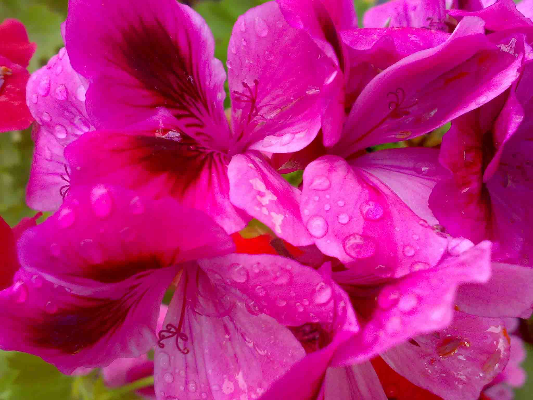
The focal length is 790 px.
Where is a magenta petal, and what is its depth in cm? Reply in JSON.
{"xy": [429, 89], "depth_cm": 12.5}
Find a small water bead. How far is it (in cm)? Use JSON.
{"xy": [359, 246], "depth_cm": 11.4}
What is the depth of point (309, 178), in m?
0.120
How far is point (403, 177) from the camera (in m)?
0.132
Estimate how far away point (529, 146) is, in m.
0.131
